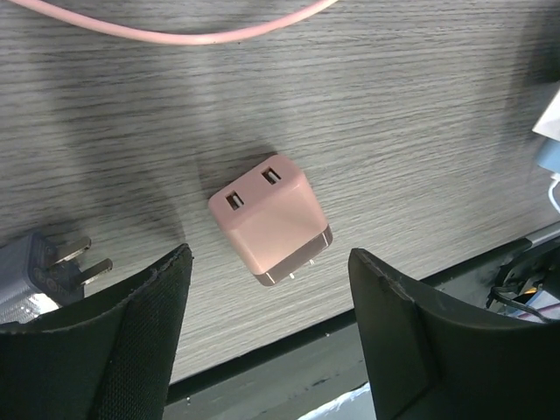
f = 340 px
How long is a straight line from the fingertips to the pink USB block? Report lengths in centimeters.
Answer: I estimate 2.2 cm.
